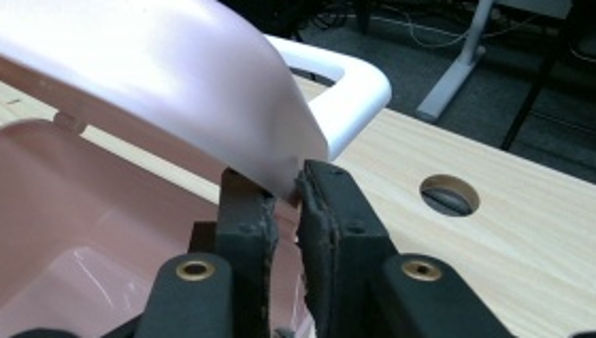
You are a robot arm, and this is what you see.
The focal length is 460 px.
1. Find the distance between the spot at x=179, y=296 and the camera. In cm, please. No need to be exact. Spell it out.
six centimetres
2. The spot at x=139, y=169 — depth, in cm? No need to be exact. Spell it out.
twenty-four centimetres
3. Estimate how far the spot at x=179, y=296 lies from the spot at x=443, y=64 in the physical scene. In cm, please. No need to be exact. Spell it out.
one hundred eighty centimetres
